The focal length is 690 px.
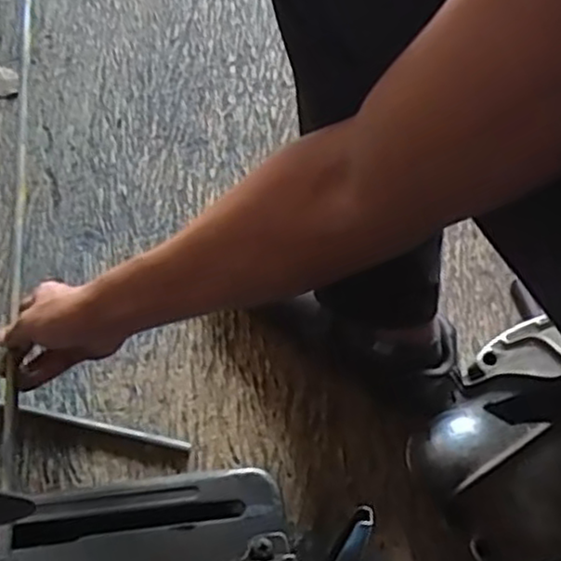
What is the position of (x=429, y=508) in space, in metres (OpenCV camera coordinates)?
(0.134, 0.208, 0.643)

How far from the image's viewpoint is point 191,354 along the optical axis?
2.238ft

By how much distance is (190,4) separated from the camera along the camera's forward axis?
0.860 metres

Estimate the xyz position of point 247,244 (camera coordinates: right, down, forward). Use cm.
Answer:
(-2.2, -2.3, 44.5)

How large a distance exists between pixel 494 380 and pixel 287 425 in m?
0.190

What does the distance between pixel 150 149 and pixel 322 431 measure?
0.364 meters

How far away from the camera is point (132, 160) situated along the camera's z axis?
762mm

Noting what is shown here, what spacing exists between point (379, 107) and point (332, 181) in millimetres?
73

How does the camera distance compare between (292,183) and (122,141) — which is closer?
(292,183)

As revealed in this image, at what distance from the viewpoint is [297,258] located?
43.1 centimetres

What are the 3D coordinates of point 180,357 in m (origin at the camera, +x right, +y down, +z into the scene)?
(-0.100, 0.077, 0.681)

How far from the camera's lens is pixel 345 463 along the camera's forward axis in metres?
0.653

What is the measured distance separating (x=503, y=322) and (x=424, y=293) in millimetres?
191

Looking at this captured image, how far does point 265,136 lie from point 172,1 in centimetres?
23.0

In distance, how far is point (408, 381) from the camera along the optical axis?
68.4 centimetres

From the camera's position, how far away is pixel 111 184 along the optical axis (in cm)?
74.7

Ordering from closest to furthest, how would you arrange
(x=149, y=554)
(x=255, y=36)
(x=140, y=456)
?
(x=149, y=554)
(x=140, y=456)
(x=255, y=36)

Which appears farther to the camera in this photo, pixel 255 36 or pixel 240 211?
pixel 255 36

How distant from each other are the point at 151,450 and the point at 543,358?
35.2 cm

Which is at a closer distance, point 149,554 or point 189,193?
point 149,554

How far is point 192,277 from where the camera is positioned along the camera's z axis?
47.3 centimetres

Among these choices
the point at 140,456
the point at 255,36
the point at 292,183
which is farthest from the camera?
the point at 255,36

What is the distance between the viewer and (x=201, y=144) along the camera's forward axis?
0.777 meters
